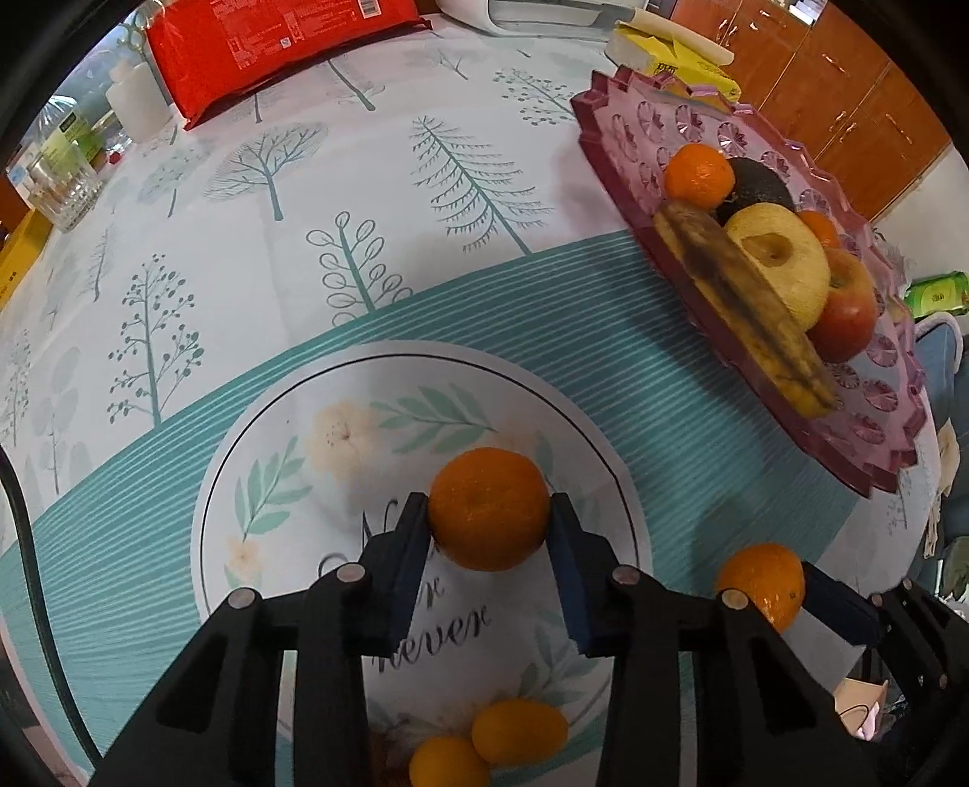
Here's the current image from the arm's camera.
Prompt: Please tell me whether the printed circle or the orange is farther from the camera.
Response: The printed circle

Prompt: Does the orange measure wider than 2.7 centimeters across? Write 1 for yes and 0 for no.
Response: 1

Prompt: Determine the distance from the orange at pixel (489, 508) to the printed circle at pixel (272, 424). Roughly is fine.
Response: 10 centimeters

